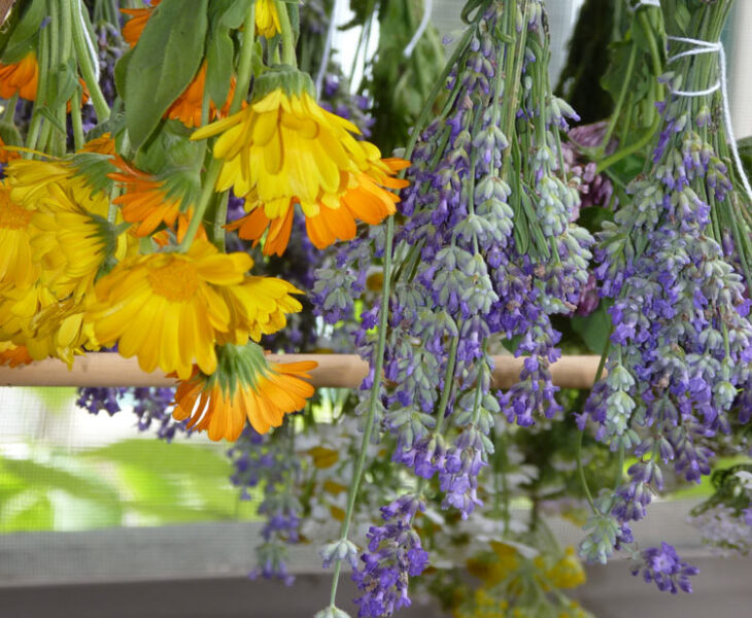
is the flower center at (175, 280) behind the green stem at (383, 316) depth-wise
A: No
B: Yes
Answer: A
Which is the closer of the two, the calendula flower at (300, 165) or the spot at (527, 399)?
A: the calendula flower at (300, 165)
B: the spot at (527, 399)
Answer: A
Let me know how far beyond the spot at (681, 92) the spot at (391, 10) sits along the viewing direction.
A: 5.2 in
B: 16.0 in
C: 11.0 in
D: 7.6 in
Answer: D
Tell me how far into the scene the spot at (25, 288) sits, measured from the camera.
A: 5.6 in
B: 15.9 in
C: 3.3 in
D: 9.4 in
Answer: B
